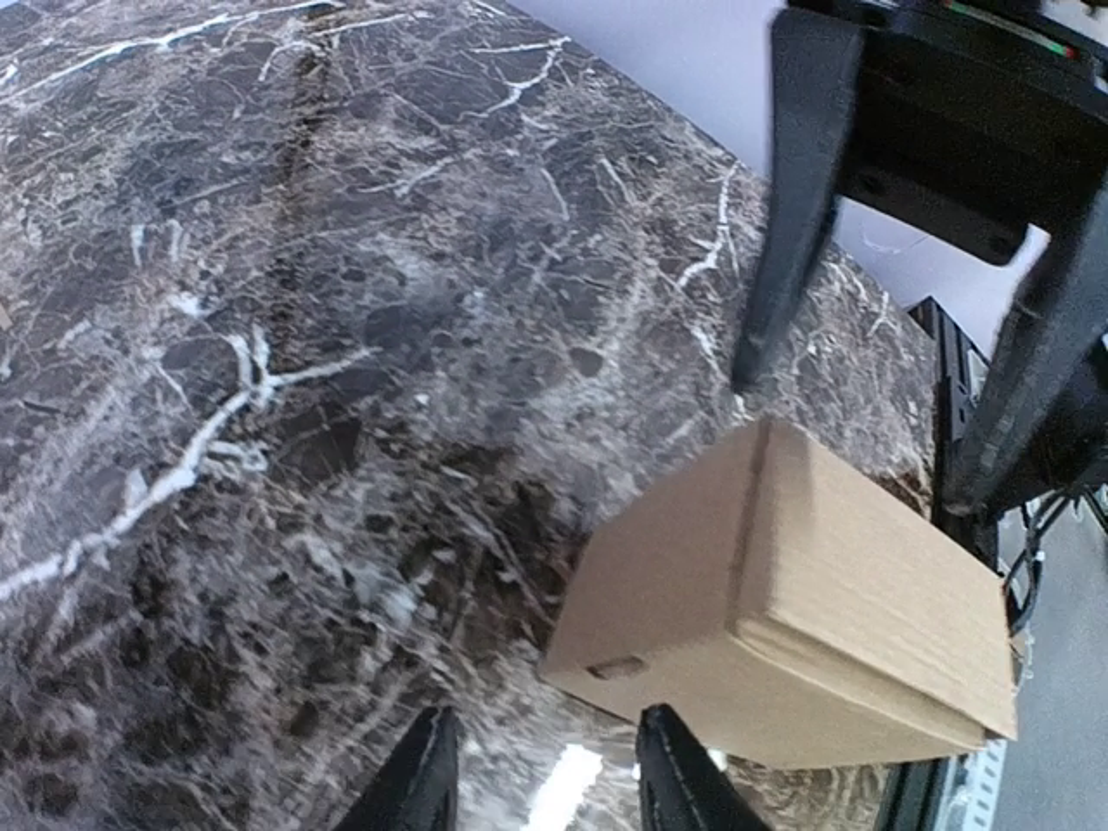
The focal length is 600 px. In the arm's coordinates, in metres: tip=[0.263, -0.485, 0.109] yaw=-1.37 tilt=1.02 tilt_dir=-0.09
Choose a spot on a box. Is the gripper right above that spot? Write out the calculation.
Box: pixel (767, 596)
Where the gripper would land: (428, 733)
Gap right in the image ≈ 0.037 m
Gap up in the image ≈ 0.022 m
Image right, in the arm's axes = (cos(yaw), sin(yaw)) = (cos(-1.37), sin(-1.37)) = (0.199, -0.980)
Image up, in the arm's axes = (-sin(yaw), cos(yaw)) = (0.980, 0.199)
Move = gap right * image right + gap up * image up = 0.037 * (0.199, -0.980) + 0.022 * (0.980, 0.199) = (0.029, -0.032) m
Goal = tip + move = (0.263, -0.485) + (0.029, -0.032) = (0.292, -0.517) m
Length of the move = sqrt(0.029^2 + (-0.032)^2) = 0.043 m
Lined up (within 0.02 m)? 0.043 >= 0.02, so no
